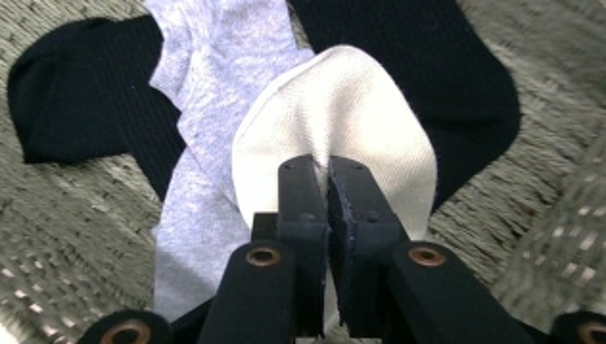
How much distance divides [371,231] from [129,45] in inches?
6.98

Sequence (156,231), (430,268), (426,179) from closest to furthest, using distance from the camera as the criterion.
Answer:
(430,268)
(426,179)
(156,231)

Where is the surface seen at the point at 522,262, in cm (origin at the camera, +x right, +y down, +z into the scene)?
(9.7, 4.0, 19.0)

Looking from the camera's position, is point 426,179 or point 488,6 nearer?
point 426,179

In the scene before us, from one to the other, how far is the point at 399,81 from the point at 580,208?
92 millimetres

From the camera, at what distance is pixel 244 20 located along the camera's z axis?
203mm

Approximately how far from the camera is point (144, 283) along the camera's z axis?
213mm

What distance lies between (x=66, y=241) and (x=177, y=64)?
0.371ft

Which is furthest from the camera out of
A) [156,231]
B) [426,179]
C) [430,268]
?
[156,231]

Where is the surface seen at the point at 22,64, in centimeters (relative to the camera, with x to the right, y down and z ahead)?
(-14.7, -5.6, 20.8)

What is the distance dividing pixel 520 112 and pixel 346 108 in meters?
0.107

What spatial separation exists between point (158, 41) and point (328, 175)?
0.444 ft

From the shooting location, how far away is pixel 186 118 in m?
0.188

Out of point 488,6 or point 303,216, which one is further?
point 488,6

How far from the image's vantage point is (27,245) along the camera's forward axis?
199 millimetres

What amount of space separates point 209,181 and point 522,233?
0.149 m

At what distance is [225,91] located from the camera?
0.637ft

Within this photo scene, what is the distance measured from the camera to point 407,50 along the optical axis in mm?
202

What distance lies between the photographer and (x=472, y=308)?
0.203ft

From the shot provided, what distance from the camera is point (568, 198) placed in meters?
0.189

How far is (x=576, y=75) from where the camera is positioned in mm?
204

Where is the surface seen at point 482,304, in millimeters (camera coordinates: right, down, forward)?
(26, 19, 63)

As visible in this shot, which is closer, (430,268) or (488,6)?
(430,268)
